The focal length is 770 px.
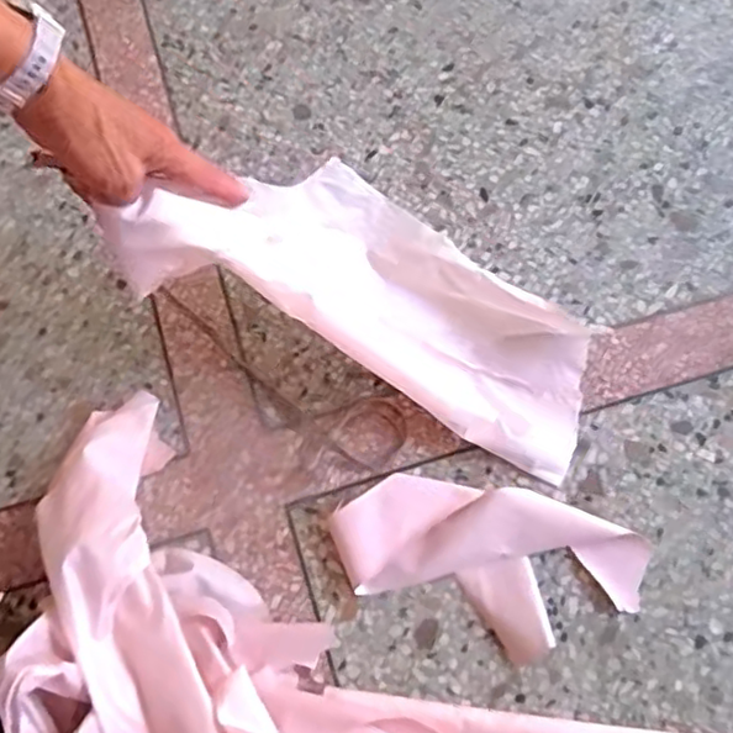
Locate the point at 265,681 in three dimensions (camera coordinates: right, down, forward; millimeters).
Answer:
(-76, 238, 581)

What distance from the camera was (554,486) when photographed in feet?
2.13

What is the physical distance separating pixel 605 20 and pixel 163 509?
679mm

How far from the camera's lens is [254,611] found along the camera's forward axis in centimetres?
61.1

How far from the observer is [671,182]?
0.76m

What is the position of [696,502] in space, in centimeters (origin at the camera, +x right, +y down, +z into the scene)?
(27.7, 11.4, 64.6)

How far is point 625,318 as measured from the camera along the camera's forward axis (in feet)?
2.33

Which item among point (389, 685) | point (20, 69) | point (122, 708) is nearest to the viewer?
point (20, 69)

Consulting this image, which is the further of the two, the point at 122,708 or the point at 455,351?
the point at 455,351

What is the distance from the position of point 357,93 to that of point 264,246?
0.29 m

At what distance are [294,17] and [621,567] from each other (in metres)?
0.65

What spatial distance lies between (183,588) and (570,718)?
311 mm

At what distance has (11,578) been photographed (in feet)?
2.03

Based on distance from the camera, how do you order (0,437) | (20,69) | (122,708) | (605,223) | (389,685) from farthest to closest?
(605,223)
(0,437)
(389,685)
(122,708)
(20,69)

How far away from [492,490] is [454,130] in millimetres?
376

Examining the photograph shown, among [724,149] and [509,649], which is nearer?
[509,649]

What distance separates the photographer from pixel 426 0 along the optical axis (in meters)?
0.84

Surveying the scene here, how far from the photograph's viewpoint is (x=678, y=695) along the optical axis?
23.27 inches

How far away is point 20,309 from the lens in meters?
0.71

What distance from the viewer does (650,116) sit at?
0.79 meters

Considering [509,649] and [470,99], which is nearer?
[509,649]

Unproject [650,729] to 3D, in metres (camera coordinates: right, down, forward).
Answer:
(0.214, 0.273, 0.579)

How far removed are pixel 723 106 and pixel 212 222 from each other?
1.828ft
